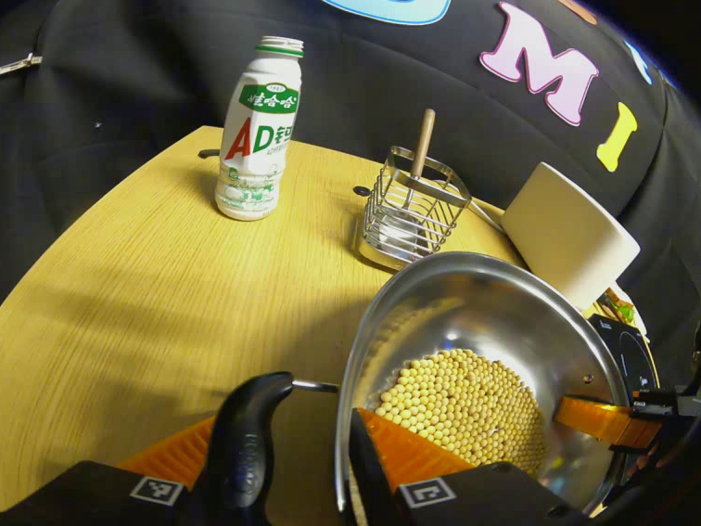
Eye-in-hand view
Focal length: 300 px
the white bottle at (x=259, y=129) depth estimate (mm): 203
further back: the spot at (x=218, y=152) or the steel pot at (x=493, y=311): spot at (x=218, y=152)
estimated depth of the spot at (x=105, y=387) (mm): 111
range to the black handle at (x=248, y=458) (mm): 73
